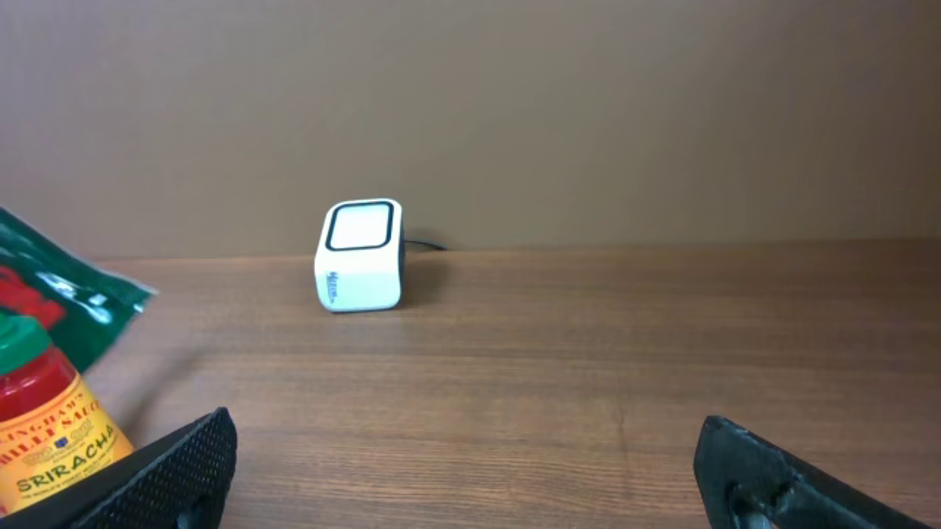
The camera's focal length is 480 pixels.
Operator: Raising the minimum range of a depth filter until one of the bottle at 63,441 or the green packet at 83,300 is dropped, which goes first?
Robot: The bottle.
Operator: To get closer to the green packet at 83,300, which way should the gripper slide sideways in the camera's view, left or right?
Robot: Left.
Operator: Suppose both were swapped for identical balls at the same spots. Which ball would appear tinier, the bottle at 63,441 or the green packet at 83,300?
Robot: The green packet.
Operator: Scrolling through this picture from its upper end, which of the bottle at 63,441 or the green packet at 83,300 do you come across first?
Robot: The green packet.
